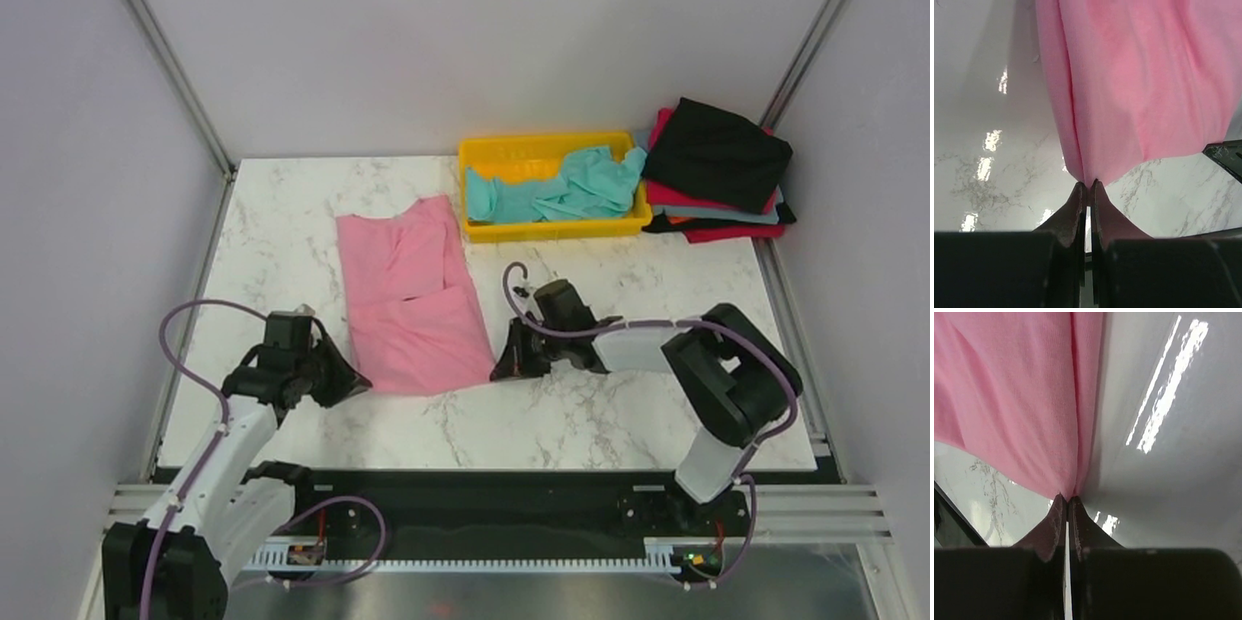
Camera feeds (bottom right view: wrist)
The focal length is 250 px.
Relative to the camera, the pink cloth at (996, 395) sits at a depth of 16 cm.
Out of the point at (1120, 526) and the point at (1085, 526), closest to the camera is the point at (1085, 526).
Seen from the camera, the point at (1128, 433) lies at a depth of 12 cm.
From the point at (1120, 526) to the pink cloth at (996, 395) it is 11 cm.
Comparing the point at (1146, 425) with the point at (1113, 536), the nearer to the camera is the point at (1146, 425).
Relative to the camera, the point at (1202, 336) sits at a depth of 9 cm.
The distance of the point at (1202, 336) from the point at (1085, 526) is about 8 cm.
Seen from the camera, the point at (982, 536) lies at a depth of 28 cm.
